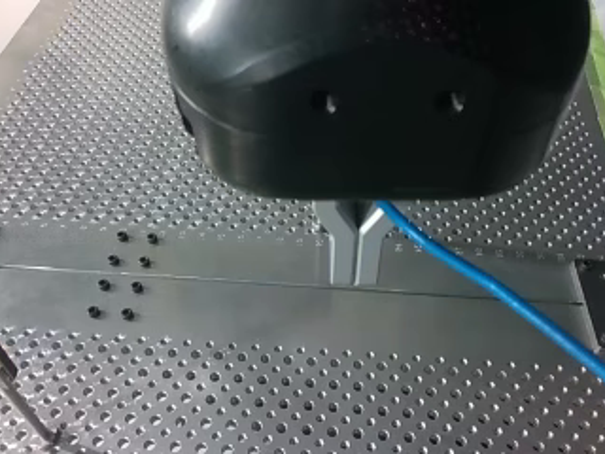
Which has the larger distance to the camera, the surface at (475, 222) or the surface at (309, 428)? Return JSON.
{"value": "surface at (475, 222)"}
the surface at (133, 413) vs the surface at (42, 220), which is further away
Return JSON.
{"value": "surface at (42, 220)"}
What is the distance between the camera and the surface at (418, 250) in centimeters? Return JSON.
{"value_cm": 57.1}
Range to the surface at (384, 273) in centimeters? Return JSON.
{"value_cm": 55.2}
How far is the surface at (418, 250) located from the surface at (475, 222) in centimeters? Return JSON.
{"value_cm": 7.5}
